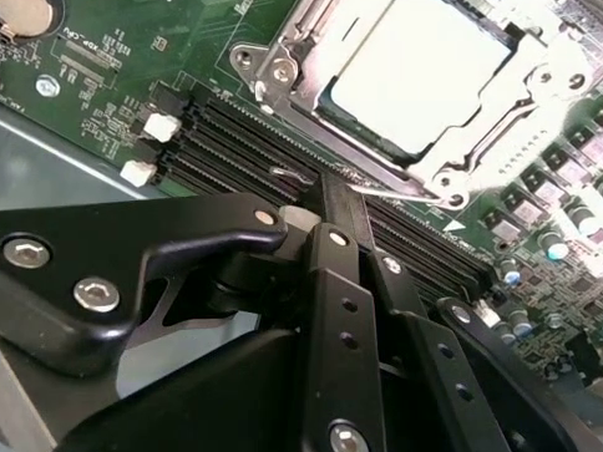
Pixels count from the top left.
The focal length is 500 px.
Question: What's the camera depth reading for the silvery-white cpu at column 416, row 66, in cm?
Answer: approx. 15.5 centimetres

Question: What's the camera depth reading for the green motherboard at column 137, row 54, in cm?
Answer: approx. 16.3 centimetres

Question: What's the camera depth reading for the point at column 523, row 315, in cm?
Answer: approx. 22.0 centimetres

